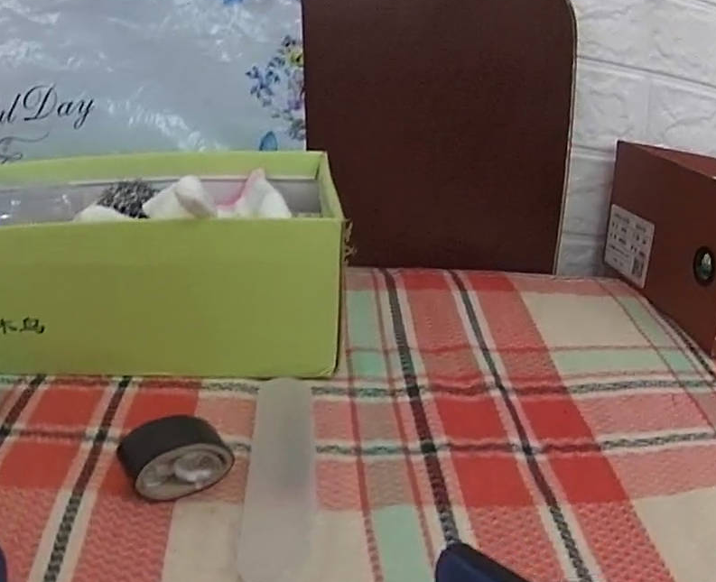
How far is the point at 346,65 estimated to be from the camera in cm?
47.8

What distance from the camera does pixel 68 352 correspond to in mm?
334

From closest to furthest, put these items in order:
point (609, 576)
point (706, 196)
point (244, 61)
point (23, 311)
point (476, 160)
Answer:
1. point (609, 576)
2. point (23, 311)
3. point (706, 196)
4. point (244, 61)
5. point (476, 160)

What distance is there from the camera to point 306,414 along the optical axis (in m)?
0.32

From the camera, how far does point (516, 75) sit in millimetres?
493

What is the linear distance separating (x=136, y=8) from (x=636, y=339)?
0.41 meters

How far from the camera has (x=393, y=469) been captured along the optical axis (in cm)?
29.2

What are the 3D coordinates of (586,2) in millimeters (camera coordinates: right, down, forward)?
(197, -240, 499)

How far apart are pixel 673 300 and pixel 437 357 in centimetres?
19.9

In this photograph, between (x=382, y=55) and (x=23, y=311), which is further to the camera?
(x=382, y=55)

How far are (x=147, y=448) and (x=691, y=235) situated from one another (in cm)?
38.1

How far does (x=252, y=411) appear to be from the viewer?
1.071ft

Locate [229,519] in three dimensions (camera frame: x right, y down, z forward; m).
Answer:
(-0.049, 0.090, 0.251)

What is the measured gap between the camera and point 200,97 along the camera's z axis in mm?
470

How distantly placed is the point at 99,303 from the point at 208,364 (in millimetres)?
65

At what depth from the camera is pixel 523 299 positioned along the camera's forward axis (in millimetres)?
464

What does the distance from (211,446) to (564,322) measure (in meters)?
0.27

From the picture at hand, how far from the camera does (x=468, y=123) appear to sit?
50.2 centimetres

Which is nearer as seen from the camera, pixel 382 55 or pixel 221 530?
pixel 221 530

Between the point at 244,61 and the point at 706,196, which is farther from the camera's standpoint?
the point at 244,61

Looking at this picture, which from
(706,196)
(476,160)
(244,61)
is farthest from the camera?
(476,160)

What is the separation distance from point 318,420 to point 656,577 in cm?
17.7

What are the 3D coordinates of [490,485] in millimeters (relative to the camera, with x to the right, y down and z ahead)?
(61, 83, 286)
